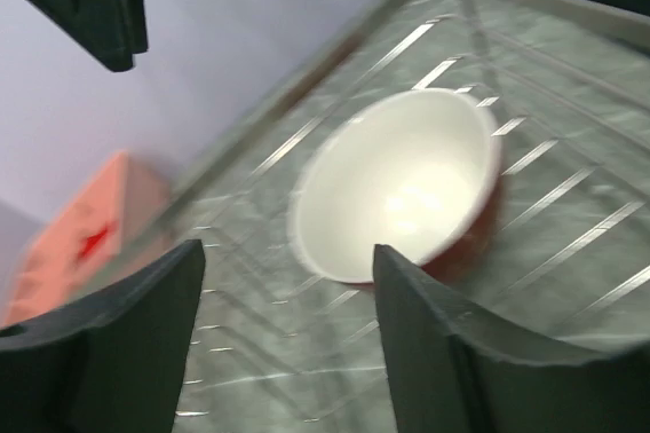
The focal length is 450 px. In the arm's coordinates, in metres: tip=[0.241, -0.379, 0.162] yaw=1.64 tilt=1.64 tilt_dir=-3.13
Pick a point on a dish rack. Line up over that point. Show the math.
Dish rack: at (285, 392)
Going straight down, the gripper lands at: (484, 388)
Offset right in the picture ≈ -0.134 m
Offset up in the picture ≈ 0.030 m
Picture right, in the arm's axes = (cos(yaw), sin(yaw)) = (cos(1.64), sin(1.64)) = (-0.069, 0.998)
Picture up, in the arm's axes = (-sin(yaw), cos(yaw)) = (-0.998, -0.069)
Move = offset right × picture right + offset up × picture up = -0.134 × (-0.069, 0.998) + 0.030 × (-0.998, -0.069) = (-0.021, -0.136) m
New position = tip + move = (0.241, -0.379) + (-0.021, -0.136) = (0.220, -0.515) m
Length of the move = √((-0.021)² + (-0.136)²) = 0.138 m
Lined up before the move (within 0.02 m)? 0.138 ≥ 0.02, so no
